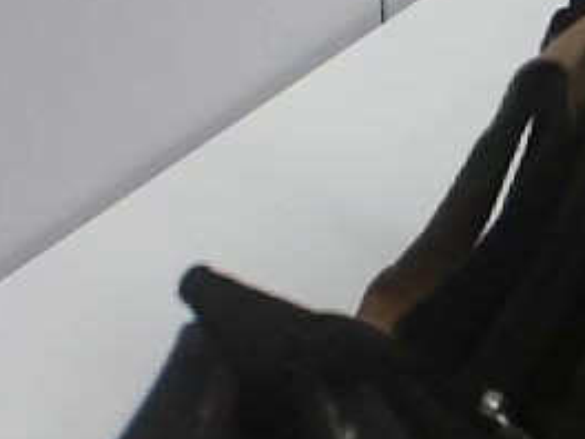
**Question:** What's the depth of the point at (355, 220) in this frame (centimeters)? Just the number.
**Answer:** 47.4

**Question:** What distance separates the point at (422, 3) from the camera (centimeters)? Just the number.
**Answer:** 56.9

**Question:** How far is the point at (127, 160) from the point at (54, 231) (centimeters)? Just the number.
**Answer:** 4.6

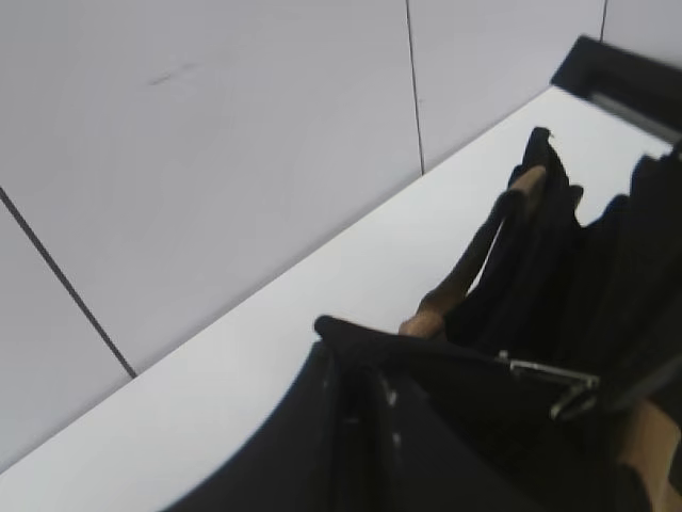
**Question:** What's the depth of the point at (116, 46) in this frame (centimeters)? Just the number.
**Answer:** 33.0

**Question:** What distance separates the point at (362, 110) from the camera (centimeters)? Just the number.
**Answer:** 48.3

**Question:** How far is the point at (114, 434) from the point at (34, 333) (centimeters)? Just the number.
**Answer:** 9.6

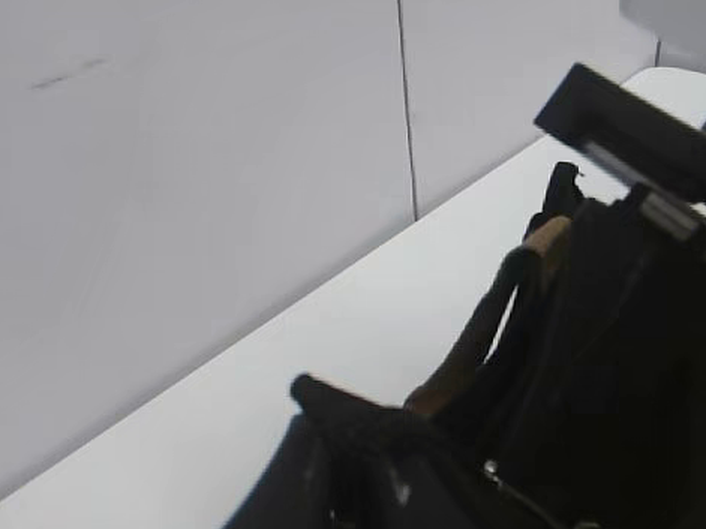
**Question:** What's the depth of the point at (357, 87) in this frame (centimeters)? Just the number.
**Answer:** 49.3

**Question:** What distance separates the point at (117, 218) from the camera (centimeters)? Just the number.
**Answer:** 40.7

**Question:** How far is the point at (300, 310) from the point at (357, 87) (centimeters)? Just the number.
**Answer:** 15.8

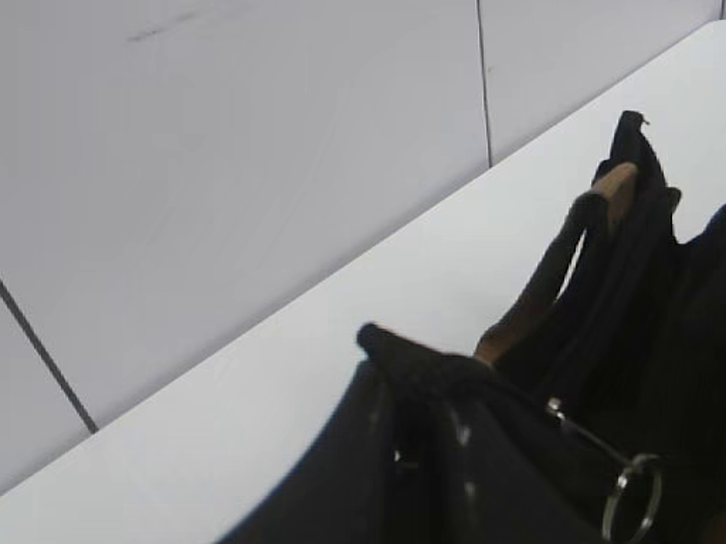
**Question:** What's the depth of the point at (467, 335) in this frame (centimeters)? Just the number.
**Answer:** 44.5

**Question:** What distance separates the point at (238, 497) from the camera (centimeters)? Just the number.
**Answer:** 39.4

**Question:** How far is the point at (467, 335) from the point at (355, 0) (centimeters)? Just the number.
**Answer:** 22.2

